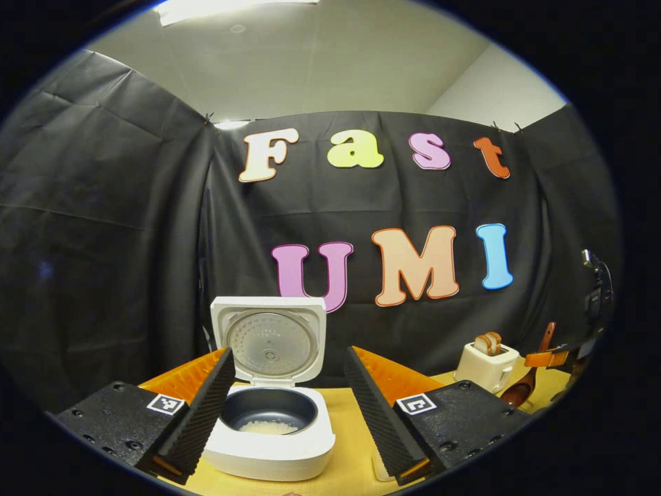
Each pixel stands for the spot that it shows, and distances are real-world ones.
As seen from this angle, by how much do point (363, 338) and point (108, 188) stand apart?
97.5cm

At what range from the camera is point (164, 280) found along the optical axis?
589mm

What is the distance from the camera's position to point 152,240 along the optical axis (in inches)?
21.23

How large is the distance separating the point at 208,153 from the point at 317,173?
22.52 inches

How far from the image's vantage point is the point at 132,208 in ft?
1.472

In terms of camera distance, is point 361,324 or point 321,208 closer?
point 361,324

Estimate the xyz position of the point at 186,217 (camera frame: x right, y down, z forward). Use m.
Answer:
(-0.549, -0.138, 0.718)

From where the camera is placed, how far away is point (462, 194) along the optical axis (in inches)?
31.60

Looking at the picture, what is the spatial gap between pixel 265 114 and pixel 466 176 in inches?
64.36

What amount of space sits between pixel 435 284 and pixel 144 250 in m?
0.985

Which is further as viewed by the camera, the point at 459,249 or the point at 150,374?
the point at 459,249

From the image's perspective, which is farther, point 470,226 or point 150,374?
point 470,226

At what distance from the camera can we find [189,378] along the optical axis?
81 millimetres

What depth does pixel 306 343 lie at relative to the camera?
42.3 centimetres

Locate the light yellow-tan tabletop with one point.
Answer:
[347,450]

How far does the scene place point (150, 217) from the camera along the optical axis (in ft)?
1.739

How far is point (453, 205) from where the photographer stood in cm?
79.6

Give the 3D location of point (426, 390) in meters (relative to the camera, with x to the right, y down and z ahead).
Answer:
(0.054, 0.080, 0.083)
